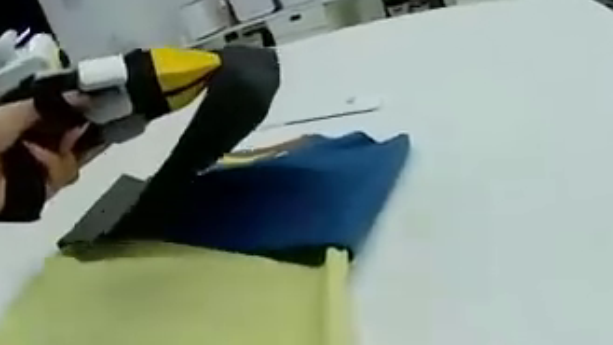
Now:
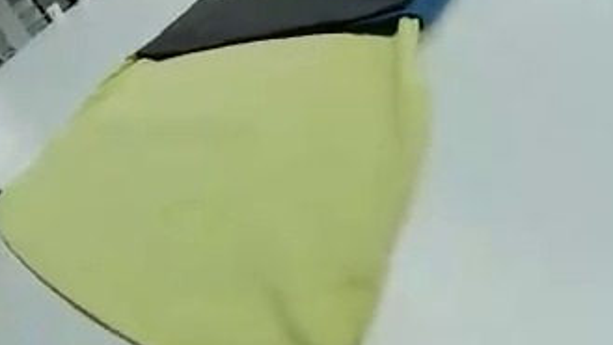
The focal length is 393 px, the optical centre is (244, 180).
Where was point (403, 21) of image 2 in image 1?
[330, 252]
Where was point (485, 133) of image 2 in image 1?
out of view
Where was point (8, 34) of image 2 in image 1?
out of view
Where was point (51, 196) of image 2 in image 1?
out of view
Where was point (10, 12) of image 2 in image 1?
out of view
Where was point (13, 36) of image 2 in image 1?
out of view
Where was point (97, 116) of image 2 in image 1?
[25, 317]
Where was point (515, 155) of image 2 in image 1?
out of view
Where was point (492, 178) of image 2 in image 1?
out of view
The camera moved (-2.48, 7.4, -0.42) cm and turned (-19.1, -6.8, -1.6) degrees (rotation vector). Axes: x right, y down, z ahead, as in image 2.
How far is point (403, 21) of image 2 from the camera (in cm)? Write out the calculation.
Match in image 1: (330, 252)
Lens distortion: too large to triangulate
Depth: about 23.5 cm
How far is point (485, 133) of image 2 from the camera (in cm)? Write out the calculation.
Match in image 1: out of view, so can't triangulate
Depth: about 15.6 cm
